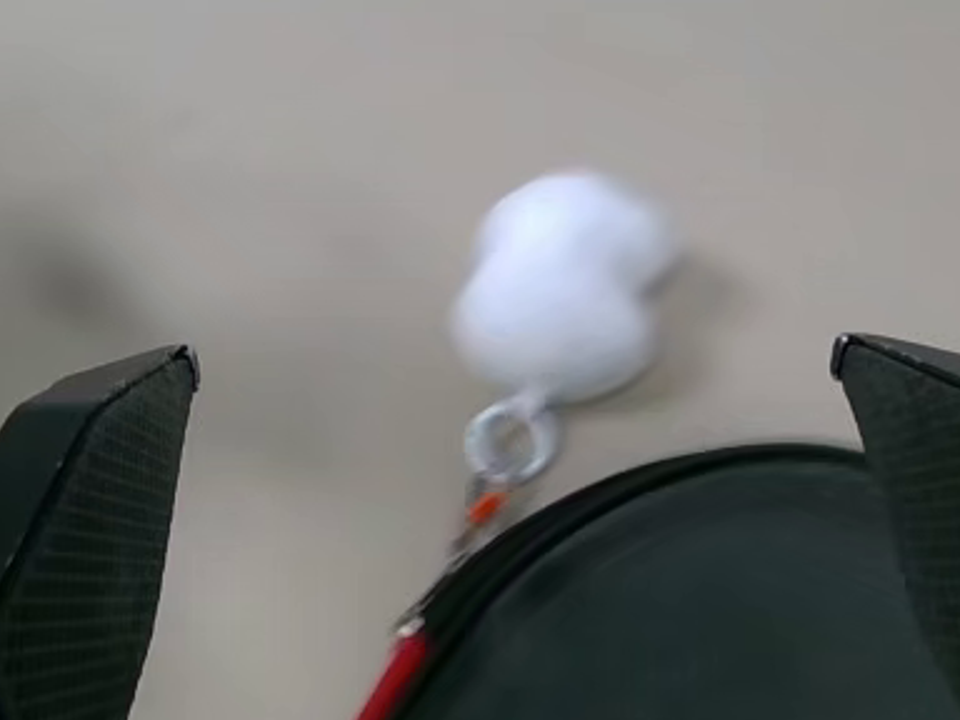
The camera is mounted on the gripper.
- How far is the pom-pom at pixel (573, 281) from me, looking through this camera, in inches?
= 11.4
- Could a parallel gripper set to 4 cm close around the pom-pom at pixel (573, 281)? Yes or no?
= no
